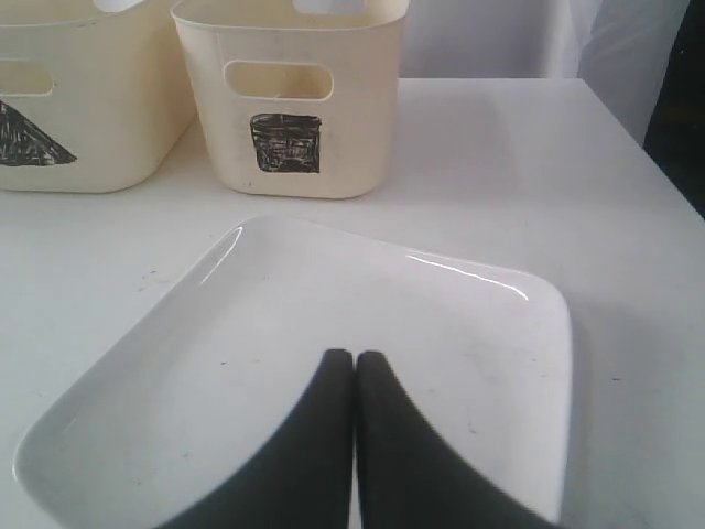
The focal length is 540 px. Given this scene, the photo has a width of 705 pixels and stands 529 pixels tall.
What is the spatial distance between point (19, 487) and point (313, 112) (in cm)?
29.1

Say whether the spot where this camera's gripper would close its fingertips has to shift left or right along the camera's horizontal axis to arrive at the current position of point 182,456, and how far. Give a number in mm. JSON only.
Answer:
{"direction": "left", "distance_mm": 87}

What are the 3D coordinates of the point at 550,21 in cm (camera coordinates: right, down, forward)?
(26.7, -29.3, 73.5)

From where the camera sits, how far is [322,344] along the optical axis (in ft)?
1.105

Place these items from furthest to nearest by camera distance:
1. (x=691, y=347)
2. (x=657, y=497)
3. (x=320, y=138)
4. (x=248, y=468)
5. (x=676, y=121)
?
(x=676, y=121)
(x=320, y=138)
(x=691, y=347)
(x=657, y=497)
(x=248, y=468)

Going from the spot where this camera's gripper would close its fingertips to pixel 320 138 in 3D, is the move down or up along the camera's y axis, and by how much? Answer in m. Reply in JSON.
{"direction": "up", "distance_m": 0.113}

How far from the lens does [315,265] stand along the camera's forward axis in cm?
39.8

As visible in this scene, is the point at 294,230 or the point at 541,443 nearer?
the point at 541,443

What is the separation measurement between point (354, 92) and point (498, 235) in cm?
15.9

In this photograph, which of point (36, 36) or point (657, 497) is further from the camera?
point (36, 36)

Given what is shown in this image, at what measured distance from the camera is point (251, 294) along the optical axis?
375 millimetres

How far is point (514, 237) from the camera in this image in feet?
1.410

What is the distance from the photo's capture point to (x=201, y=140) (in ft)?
1.890

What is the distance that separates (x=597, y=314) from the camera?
0.360 m

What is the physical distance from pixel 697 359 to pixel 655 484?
0.326 feet

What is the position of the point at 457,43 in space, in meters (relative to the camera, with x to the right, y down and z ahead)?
(0.147, -0.271, 0.755)

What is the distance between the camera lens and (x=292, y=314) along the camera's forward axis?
0.359m

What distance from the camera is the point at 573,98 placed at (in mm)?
665

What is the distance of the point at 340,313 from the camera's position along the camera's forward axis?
35.8 centimetres

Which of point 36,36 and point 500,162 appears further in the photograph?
point 500,162

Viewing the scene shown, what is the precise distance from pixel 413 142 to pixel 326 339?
0.294 meters

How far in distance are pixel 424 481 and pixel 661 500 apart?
25.3cm

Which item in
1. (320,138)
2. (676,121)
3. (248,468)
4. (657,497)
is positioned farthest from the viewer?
(676,121)

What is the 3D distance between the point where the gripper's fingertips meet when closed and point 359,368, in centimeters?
1.5

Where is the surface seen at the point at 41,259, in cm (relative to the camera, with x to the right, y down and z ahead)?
(-23.2, 1.5, 41.1)

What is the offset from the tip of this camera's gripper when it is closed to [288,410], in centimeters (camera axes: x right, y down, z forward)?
(-3.6, 6.0, 17.8)

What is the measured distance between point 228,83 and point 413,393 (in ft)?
0.842
